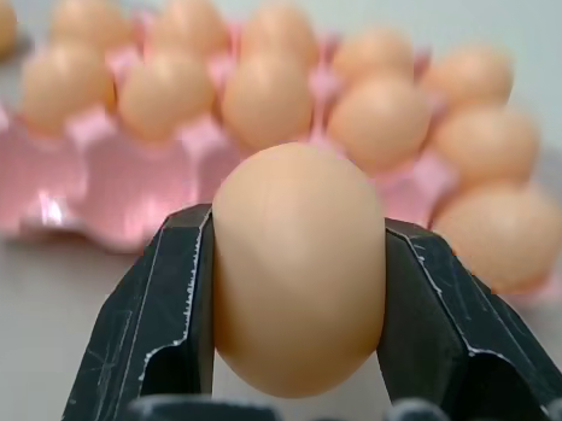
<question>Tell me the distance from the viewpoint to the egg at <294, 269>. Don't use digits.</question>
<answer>Three inches</answer>
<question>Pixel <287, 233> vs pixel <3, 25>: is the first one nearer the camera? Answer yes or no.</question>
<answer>Yes</answer>
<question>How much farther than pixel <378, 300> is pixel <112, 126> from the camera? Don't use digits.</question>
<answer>Four inches</answer>
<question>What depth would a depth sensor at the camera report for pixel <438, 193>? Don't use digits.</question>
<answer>Seven inches</answer>
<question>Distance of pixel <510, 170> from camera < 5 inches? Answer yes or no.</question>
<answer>No</answer>
